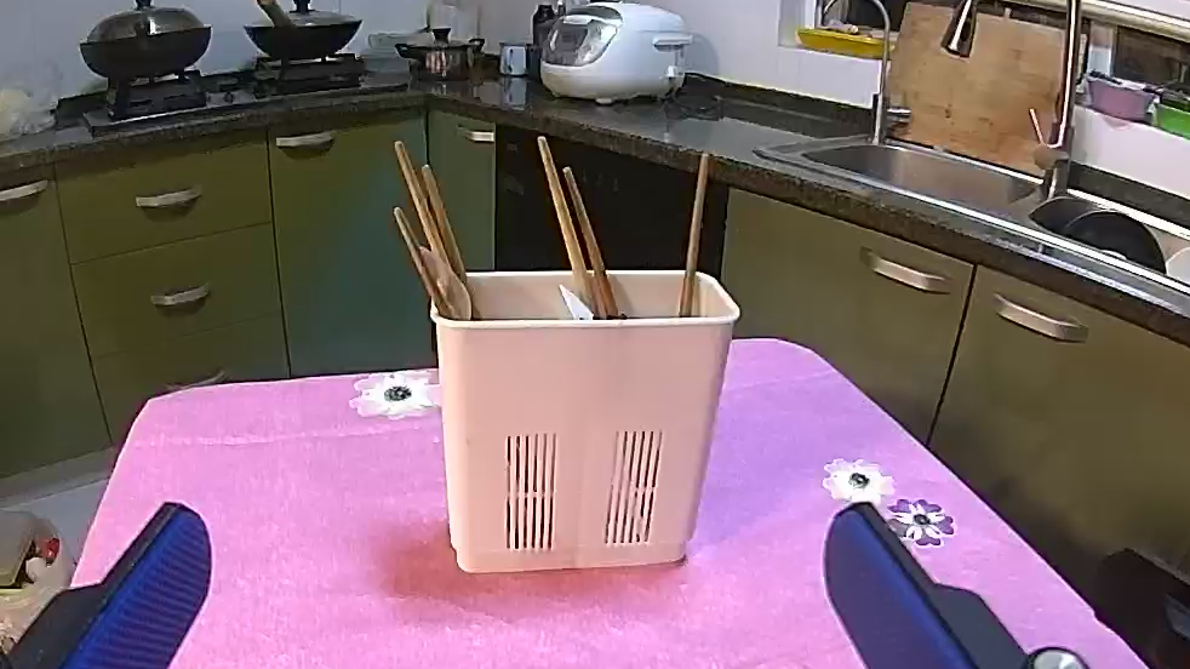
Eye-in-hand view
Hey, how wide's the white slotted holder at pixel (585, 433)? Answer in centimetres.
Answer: about 13.5 cm
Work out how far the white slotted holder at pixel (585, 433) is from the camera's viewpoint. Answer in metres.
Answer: about 0.361 m
